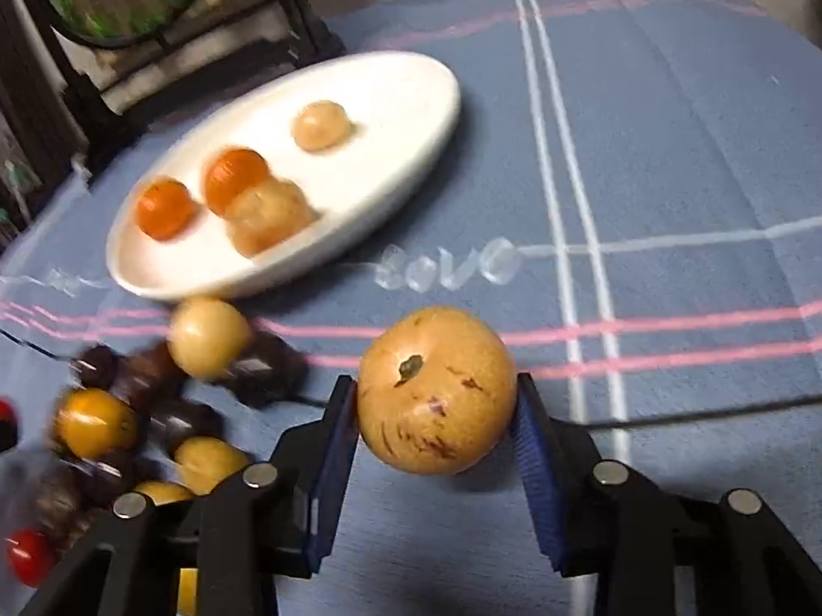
To fit around the tan speckled fruit, the fingers should spread 4.0 cm.
The scene depth at the tan speckled fruit is 10.3 cm.
